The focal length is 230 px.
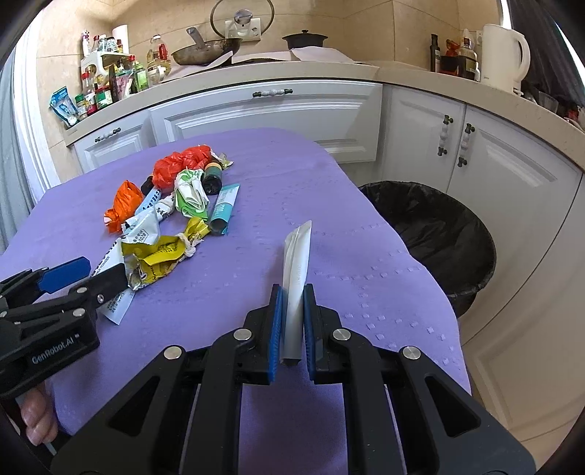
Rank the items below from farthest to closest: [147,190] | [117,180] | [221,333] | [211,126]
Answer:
1. [211,126]
2. [117,180]
3. [147,190]
4. [221,333]

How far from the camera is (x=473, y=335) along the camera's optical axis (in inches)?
18.13

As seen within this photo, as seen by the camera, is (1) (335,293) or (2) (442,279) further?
(2) (442,279)

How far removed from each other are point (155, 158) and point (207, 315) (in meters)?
0.39

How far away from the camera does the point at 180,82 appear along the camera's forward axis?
50.8 cm

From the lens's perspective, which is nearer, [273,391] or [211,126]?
[273,391]

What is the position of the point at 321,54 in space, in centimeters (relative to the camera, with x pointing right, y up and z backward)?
(11.0, 70.2, -66.3)

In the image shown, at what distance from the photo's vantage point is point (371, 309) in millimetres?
121

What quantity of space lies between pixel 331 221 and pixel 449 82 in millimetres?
532

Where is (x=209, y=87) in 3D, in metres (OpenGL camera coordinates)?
(-0.256, 0.454, -0.544)

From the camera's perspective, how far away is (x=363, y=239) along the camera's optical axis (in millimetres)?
166

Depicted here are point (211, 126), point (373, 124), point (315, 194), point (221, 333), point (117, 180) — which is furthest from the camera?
point (373, 124)

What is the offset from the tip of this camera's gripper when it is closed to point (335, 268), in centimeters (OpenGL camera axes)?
(2.7, 1.5, -1.9)

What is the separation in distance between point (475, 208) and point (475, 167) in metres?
0.10

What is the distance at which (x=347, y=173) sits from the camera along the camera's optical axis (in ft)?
2.86

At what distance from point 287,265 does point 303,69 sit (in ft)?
2.28

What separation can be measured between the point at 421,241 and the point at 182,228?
406mm

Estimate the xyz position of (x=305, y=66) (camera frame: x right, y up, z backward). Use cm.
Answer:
(3.8, 53.2, -56.2)

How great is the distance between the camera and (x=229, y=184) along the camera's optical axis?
25.3cm

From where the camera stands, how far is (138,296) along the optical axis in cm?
13.3

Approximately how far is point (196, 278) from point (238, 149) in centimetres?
27.0

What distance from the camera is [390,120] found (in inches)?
26.87

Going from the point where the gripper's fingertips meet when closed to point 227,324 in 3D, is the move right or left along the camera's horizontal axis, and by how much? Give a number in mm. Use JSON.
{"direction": "left", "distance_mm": 39}

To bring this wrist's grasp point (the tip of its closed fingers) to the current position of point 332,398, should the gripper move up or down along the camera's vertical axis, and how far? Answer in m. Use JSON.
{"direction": "down", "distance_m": 0.041}

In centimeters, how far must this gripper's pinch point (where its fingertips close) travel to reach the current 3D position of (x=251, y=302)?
2.7

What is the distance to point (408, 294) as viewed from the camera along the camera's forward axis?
0.12 metres

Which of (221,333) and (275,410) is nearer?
(275,410)
